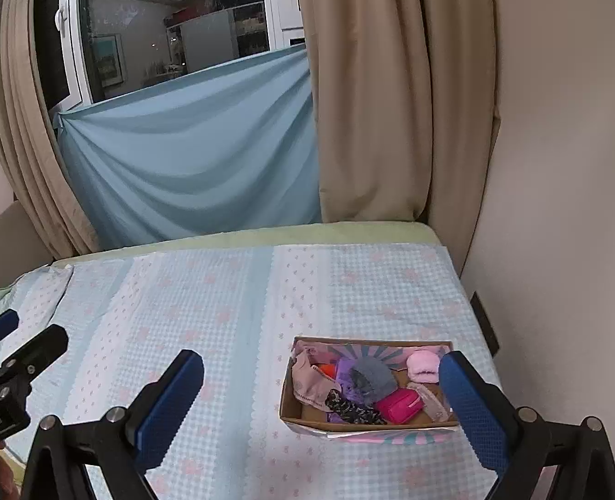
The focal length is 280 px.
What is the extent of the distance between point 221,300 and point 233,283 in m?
0.069

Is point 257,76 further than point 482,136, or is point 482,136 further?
point 257,76

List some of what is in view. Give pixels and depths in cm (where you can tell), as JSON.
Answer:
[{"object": "pale pink mask", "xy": [308, 380], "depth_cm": 46.6}, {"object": "light pink roll", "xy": [424, 364], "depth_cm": 46.4}, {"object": "magenta pouch", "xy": [399, 409], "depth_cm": 39.6}, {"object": "blue-and-pink checked bedspread", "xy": [226, 328], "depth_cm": 69.2}, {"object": "blue sheet", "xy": [190, 153], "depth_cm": 104.5}, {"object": "cream wall", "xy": [571, 236]}]

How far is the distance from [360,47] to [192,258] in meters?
0.847

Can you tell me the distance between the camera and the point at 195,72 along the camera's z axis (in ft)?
2.770

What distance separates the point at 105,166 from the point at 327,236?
1.080m

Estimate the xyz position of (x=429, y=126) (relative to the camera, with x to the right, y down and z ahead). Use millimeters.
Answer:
(363, -379, 740)

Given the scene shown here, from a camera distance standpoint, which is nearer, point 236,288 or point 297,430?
point 297,430

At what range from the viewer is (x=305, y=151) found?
105.1cm

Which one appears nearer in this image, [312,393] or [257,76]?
[312,393]

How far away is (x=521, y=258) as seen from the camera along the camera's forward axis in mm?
611

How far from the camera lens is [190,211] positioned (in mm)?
1212

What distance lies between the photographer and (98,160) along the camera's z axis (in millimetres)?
1008

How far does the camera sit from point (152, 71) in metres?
2.010

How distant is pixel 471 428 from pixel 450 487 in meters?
0.482

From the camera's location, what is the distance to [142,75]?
192.8 centimetres

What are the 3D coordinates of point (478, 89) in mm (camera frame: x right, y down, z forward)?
(488, -486, 618)

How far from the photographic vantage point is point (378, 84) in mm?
674
